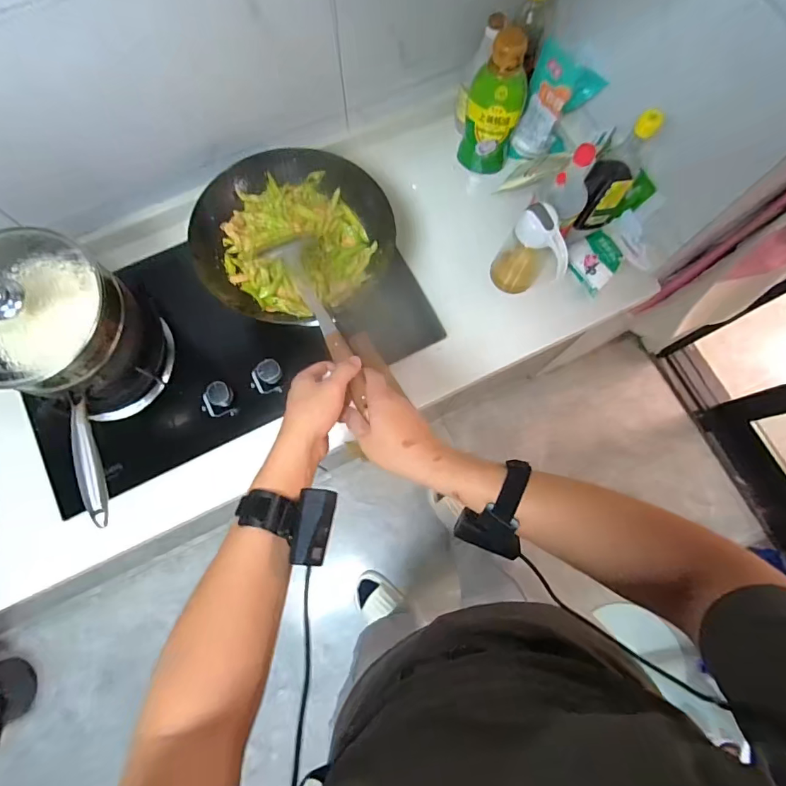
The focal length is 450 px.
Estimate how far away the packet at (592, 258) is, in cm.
88.4
